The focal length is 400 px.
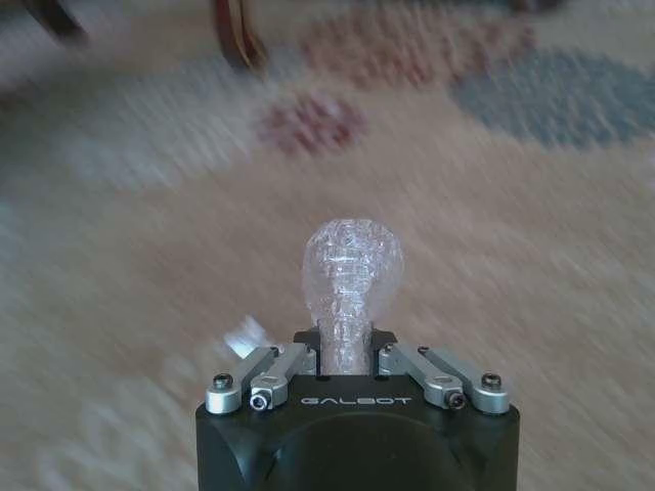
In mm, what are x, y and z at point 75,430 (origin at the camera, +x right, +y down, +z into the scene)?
(-252, 186, 403)

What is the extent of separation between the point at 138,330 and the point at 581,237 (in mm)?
554

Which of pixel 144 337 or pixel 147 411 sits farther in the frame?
pixel 144 337

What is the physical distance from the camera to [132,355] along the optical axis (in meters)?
0.454

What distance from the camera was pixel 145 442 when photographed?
0.390 meters

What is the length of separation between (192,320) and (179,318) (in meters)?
0.018

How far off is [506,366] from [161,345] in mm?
376

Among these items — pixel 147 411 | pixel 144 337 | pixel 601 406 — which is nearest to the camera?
pixel 601 406

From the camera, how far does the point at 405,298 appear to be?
47.1 centimetres

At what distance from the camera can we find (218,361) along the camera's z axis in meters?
0.439

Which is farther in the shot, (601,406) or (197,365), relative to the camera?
(197,365)

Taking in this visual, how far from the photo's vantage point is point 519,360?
40.2cm

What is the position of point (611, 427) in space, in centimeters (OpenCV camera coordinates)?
(25.7, 16.0, 35.2)

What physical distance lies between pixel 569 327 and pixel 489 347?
8.8 cm

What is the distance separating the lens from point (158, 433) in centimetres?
39.4

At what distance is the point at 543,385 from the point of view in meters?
0.382

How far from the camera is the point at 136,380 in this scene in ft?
1.421

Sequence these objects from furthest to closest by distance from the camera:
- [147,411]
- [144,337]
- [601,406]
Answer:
1. [144,337]
2. [147,411]
3. [601,406]

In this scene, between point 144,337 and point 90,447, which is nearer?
point 90,447

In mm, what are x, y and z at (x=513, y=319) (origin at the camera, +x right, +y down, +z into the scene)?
(206, 78, 432)

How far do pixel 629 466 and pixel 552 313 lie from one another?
5.89 inches

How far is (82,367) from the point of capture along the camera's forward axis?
450 mm

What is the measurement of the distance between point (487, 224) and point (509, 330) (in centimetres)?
16.0
